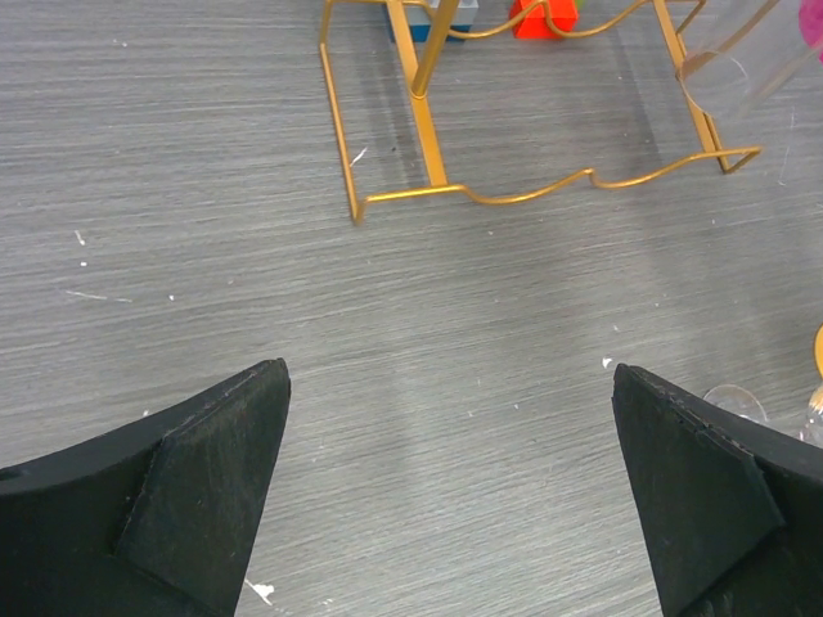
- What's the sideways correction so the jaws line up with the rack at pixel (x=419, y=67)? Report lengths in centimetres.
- 2.1cm to the left
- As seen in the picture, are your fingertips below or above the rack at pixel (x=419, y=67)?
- Below
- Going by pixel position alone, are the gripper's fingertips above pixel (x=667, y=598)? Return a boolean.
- True
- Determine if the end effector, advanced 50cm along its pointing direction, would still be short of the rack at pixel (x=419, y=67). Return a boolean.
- False
